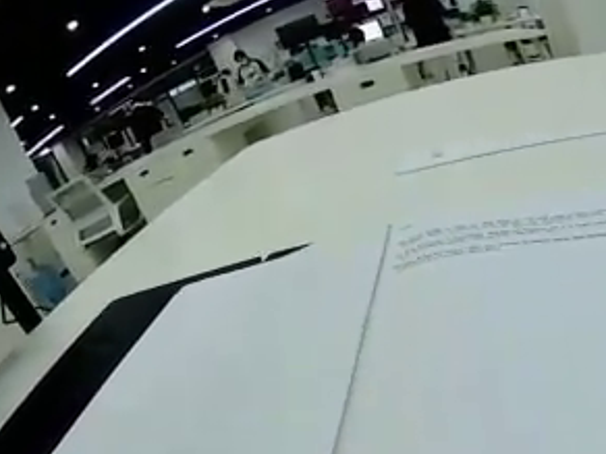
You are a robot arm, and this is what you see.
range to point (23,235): 355.1 centimetres
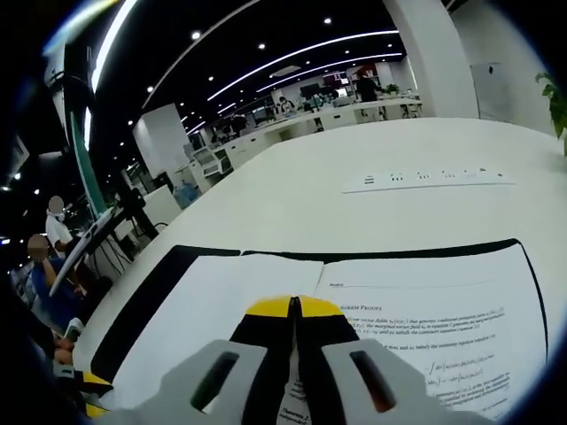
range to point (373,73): 450.8 centimetres
